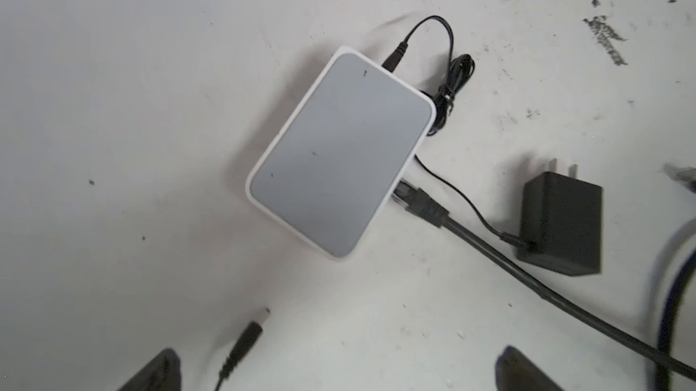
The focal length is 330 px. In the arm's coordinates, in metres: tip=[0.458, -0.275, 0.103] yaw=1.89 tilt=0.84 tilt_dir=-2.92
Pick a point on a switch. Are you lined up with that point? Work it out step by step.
Switch: at (339, 149)
Spot straight below the gripper: (316, 340)
Offset right in the picture ~ 0.010 m
Offset up in the picture ~ 0.093 m
Picture right, in the arm's axes = (cos(yaw), sin(yaw)) = (cos(1.89), sin(1.89)) = (-0.314, 0.949)
Picture up, in the arm's axes = (-sin(yaw), cos(yaw)) = (-0.949, -0.314)
Move = offset right * picture right + offset up * picture up = 0.010 * (-0.314, 0.949) + 0.093 * (-0.949, -0.314) = (-0.091, -0.020) m
New position = tip + move = (0.458, -0.275) + (-0.091, -0.020) = (0.367, -0.295) m
Distance to move = sqrt((-0.091)**2 + (-0.020)**2) = 0.093 m
Lined up (within 0.02 m)? 0.093 >= 0.02, so no
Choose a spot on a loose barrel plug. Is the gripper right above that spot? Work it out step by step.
Loose barrel plug: at (246, 343)
Spot straight below the gripper: (316, 340)
Offset right in the picture ~ -0.036 m
Offset up in the picture ~ 0.000 m
Picture right, in the arm's axes = (cos(yaw), sin(yaw)) = (cos(1.89), sin(1.89)) = (-0.314, 0.949)
Picture up, in the arm's axes = (-sin(yaw), cos(yaw)) = (-0.949, -0.314)
Move = offset right * picture right + offset up * picture up = -0.036 * (-0.314, 0.949) + 0.000 * (-0.949, -0.314) = (0.011, -0.034) m
New position = tip + move = (0.458, -0.275) + (0.011, -0.034) = (0.469, -0.309) m
Distance to move = sqrt(0.011**2 + (-0.034)**2) = 0.036 m
Lined up (within 0.02 m)? 0.036 >= 0.02, so no
